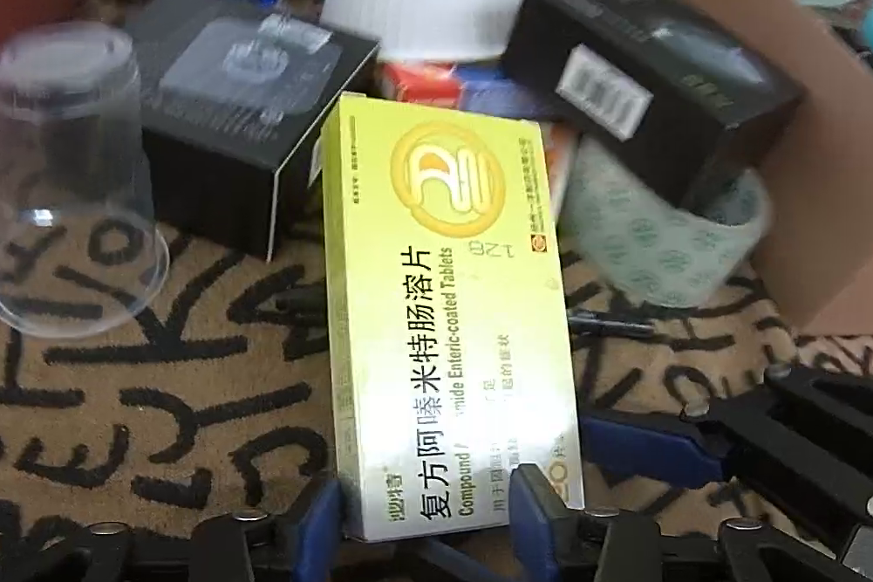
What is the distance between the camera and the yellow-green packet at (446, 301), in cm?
16.4
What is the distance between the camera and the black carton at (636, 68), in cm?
21.5
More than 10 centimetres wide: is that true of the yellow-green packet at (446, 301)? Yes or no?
no
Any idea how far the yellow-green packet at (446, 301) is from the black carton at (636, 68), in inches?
4.9
